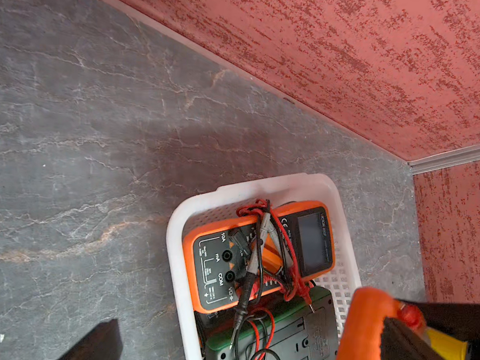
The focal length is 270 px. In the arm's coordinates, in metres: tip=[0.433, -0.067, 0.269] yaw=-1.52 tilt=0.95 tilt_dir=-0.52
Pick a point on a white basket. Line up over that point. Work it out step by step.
White basket: pixel (212, 206)
Going straight down, the gripper lands at: (106, 287)
Offset right in the image ≈ 0.068 m
Offset up in the image ≈ 0.074 m
Image right, in the arm's axes = (cos(yaw), sin(yaw)) = (cos(-1.52), sin(-1.52)) = (0.051, -0.999)
Image up, in the arm's axes = (-sin(yaw), cos(yaw)) = (0.999, 0.051)
Move = offset right × image right + offset up × image up = 0.068 × (0.051, -0.999) + 0.074 × (0.999, 0.051) = (0.077, -0.064) m
Goal = tip + move = (0.433, -0.067) + (0.077, -0.064) = (0.510, -0.131) m
Length of the move = √(0.077² + (-0.064)²) = 0.100 m
Already lined up (within 0.02 m)? 0.100 ≥ 0.02, so no
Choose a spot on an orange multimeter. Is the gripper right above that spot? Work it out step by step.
Orange multimeter: pixel (217, 246)
Going straight down, the gripper lands at: (106, 287)
Offset right in the image ≈ 0.070 m
Offset up in the image ≈ 0.037 m
Image right, in the arm's axes = (cos(yaw), sin(yaw)) = (cos(-1.52), sin(-1.52)) = (0.051, -0.999)
Image up, in the arm's axes = (-sin(yaw), cos(yaw)) = (0.999, 0.051)
Move = offset right × image right + offset up × image up = 0.070 × (0.051, -0.999) + 0.037 × (0.999, 0.051) = (0.041, -0.068) m
Goal = tip + move = (0.433, -0.067) + (0.041, -0.068) = (0.474, -0.135) m
Length of the move = √(0.041² + (-0.068)²) = 0.079 m
Lined up (within 0.02 m)? 0.079 ≥ 0.02, so no
